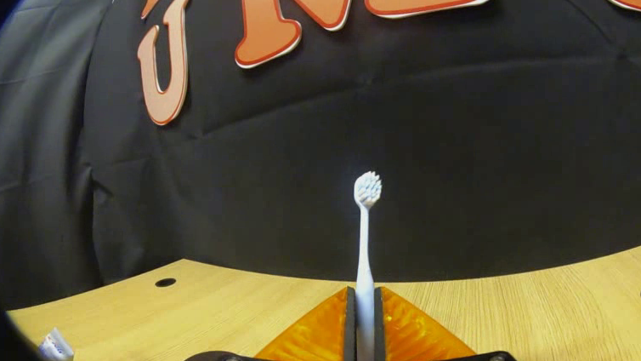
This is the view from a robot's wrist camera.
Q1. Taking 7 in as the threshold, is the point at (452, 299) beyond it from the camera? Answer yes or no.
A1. yes

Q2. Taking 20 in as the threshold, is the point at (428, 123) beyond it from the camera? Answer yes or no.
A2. no

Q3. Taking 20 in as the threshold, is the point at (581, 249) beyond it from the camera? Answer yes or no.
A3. no

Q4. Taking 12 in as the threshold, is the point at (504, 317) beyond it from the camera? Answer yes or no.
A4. no

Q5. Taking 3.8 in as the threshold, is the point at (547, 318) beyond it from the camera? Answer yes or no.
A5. yes

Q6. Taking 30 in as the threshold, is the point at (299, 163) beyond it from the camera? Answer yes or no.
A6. no

